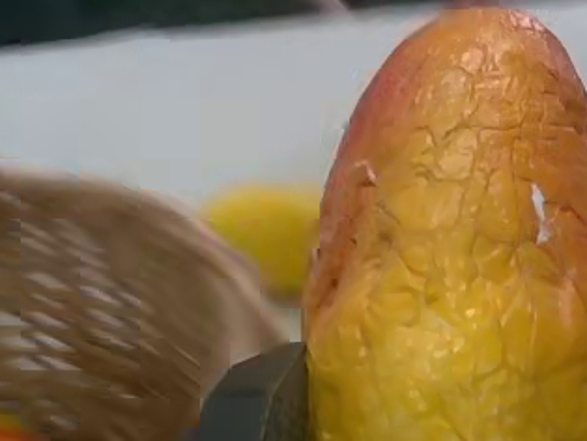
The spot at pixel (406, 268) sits 0.084 metres from the camera.
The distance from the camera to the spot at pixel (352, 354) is 0.083 metres.
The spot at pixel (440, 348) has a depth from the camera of 0.077 metres.
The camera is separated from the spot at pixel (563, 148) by 0.091 metres.
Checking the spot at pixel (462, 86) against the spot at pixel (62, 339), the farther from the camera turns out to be the spot at pixel (62, 339).
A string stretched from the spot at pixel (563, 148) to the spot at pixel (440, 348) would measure 0.032 metres.
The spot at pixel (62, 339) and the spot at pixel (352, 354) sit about 0.186 metres from each other.
